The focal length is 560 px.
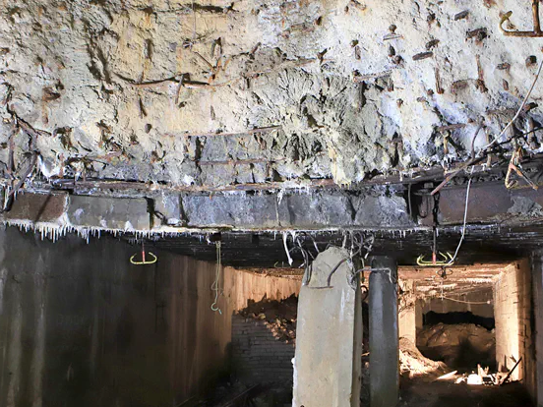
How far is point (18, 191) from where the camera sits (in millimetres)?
5603

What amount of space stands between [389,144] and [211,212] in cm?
209

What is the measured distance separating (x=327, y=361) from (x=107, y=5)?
391 centimetres

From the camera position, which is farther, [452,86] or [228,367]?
[228,367]

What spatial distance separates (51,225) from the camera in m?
5.81

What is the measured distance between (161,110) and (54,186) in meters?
1.77

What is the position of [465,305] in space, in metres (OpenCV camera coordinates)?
(6.94, 3.64, 19.44)

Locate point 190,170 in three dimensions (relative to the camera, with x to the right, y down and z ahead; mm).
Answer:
(-693, -284, 5010)

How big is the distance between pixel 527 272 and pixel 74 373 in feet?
23.4

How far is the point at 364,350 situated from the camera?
13.7 m

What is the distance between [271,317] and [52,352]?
21.9 feet

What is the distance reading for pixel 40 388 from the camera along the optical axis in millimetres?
6672

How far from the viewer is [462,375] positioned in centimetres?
1333

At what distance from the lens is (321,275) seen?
6.03m

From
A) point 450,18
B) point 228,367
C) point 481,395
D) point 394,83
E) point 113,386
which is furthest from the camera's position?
point 228,367

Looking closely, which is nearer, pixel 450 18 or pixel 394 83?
pixel 450 18

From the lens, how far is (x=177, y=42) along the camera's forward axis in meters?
3.94

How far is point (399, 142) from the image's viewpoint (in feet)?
13.7

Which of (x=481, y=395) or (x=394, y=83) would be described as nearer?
(x=394, y=83)

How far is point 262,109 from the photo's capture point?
4.22 m

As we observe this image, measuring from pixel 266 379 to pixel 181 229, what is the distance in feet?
22.4

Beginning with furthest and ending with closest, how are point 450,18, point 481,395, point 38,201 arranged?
point 481,395
point 38,201
point 450,18

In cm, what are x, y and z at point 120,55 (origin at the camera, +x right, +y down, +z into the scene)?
(-101, -100, 399)
